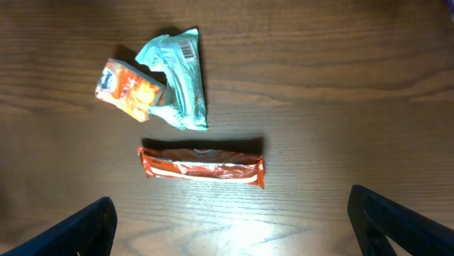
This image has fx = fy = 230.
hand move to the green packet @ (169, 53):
Left 6.4 cm, up 3.9 cm and forward 19.6 cm
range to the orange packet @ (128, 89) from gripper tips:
23.2 cm
